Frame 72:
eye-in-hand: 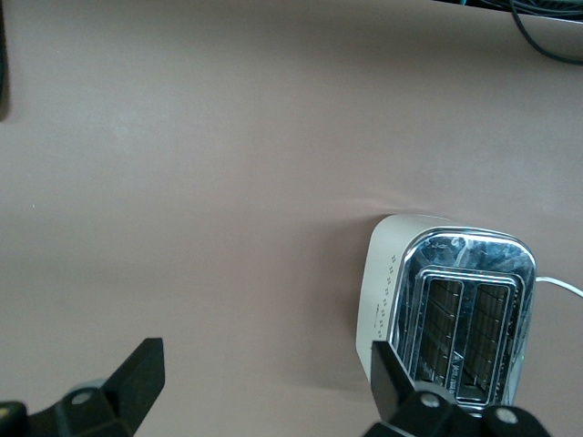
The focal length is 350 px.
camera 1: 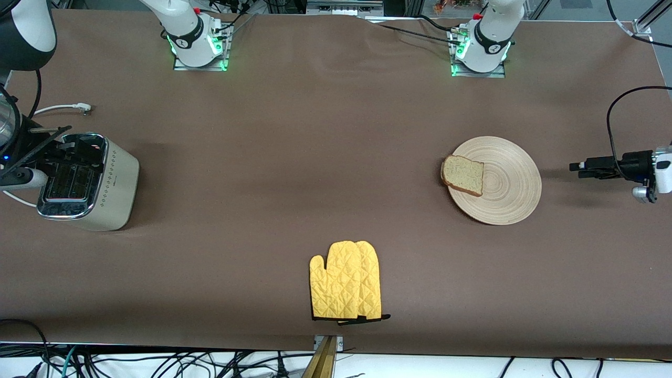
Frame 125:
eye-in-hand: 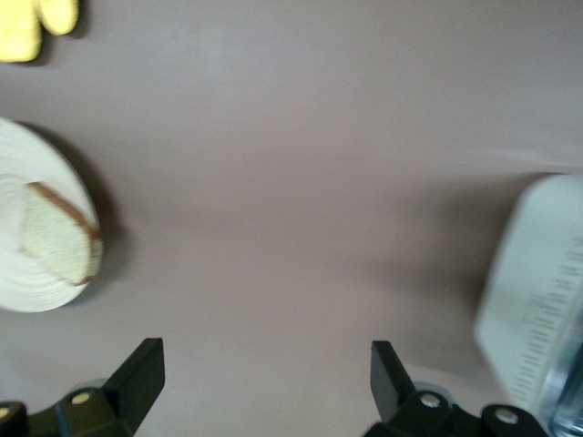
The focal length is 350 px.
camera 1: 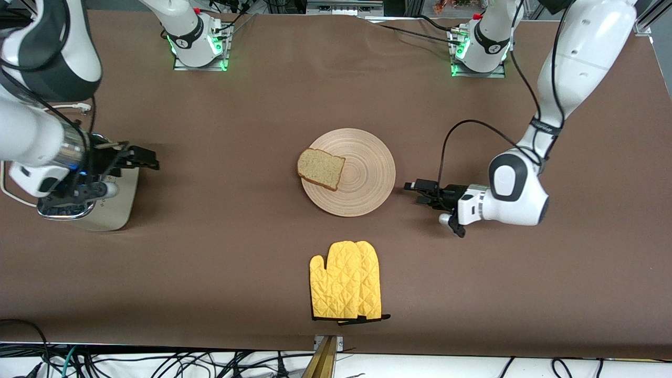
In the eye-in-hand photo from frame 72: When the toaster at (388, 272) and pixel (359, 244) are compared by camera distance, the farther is pixel (359, 244).
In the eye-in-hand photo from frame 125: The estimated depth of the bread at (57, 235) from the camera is 0.491 m.
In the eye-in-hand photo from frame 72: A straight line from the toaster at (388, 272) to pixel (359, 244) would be 0.136 m long.
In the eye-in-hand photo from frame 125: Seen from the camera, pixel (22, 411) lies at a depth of 0.103 m.
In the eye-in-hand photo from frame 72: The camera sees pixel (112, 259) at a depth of 0.553 m.
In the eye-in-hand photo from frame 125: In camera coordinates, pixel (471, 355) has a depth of 0.487 m.
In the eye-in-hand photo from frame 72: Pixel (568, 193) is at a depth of 0.550 m.
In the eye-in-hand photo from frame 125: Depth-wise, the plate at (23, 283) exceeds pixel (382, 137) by 0.128 m.
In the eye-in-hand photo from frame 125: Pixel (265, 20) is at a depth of 0.414 m.
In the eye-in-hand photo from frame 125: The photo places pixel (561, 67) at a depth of 0.378 m.
